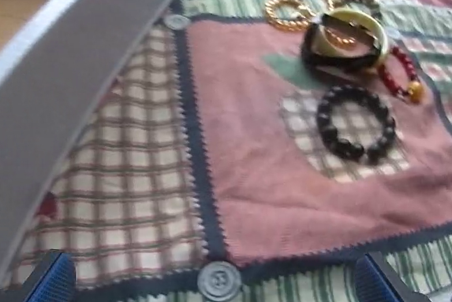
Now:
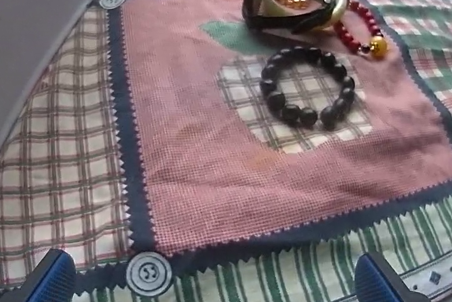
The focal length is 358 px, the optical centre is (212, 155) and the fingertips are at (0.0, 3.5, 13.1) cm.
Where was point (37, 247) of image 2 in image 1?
[111, 251]
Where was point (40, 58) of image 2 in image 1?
[110, 70]
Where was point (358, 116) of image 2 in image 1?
[397, 154]
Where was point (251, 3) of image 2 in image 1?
[309, 41]
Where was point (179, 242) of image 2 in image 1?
[249, 253]
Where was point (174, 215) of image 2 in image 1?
[244, 229]
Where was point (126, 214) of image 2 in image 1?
[199, 225]
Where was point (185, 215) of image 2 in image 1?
[254, 230]
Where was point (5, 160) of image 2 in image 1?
[77, 164]
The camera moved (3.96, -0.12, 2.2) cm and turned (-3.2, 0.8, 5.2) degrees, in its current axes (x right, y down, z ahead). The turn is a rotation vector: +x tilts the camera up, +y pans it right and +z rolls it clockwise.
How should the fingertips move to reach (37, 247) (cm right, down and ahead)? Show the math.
Match in image 1: (111, 251)
Lens distortion: too large to triangulate
Estimated depth ~ 17.5 cm
Right of the camera ~ -9.6 cm
Down from the camera ~ 5.1 cm
From the fingertips = (right, down, depth) - fingertips = (-9.6, 5.1, 17.5) - (0.0, 3.5, 13.1) = (-9.6, 1.6, 4.4) cm
Between the fingers? no
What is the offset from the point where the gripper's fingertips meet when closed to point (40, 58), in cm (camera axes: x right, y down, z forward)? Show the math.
Match in image 1: (110, 70)
Lens distortion: too large to triangulate
Estimated depth ~ 23.5 cm
Right of the camera ~ -12.8 cm
Down from the camera ~ -7.1 cm
From the fingertips = (right, down, depth) - fingertips = (-12.8, -7.1, 23.5) - (0.0, 3.5, 13.1) = (-12.8, -10.6, 10.4) cm
Between the fingers? no
